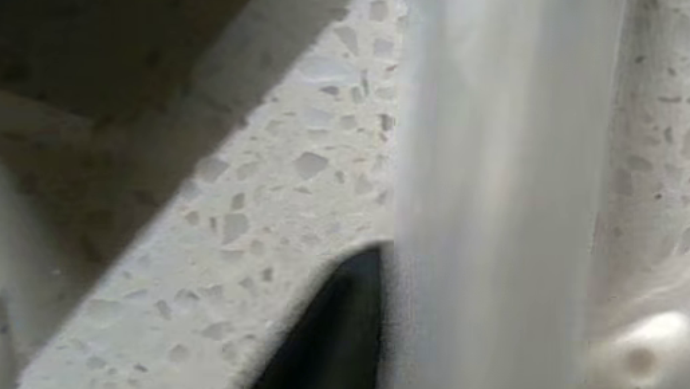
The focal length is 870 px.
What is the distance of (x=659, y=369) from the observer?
121 millimetres

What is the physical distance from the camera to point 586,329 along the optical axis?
11.7 centimetres

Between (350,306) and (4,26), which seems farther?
(4,26)

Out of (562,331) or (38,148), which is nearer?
(562,331)

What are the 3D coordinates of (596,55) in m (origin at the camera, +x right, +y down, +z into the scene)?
(0.034, -0.019, 0.118)

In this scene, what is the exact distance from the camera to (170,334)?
15.0cm

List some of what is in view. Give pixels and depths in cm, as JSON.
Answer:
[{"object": "long wrapped stick", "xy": [503, 230], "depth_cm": 11.5}]

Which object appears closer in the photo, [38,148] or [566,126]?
[566,126]

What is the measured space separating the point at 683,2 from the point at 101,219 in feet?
0.325

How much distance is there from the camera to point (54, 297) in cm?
15.7

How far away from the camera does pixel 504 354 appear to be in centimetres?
10.8

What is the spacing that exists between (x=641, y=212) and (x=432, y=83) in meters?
0.036

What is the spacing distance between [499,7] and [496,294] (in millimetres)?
39

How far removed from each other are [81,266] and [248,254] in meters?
0.029

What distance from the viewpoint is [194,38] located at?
0.499 feet

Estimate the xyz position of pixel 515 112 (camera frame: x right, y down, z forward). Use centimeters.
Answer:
(2.3, -1.1, 11.7)

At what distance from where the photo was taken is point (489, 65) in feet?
0.392

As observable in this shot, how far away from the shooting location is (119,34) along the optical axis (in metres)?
0.156
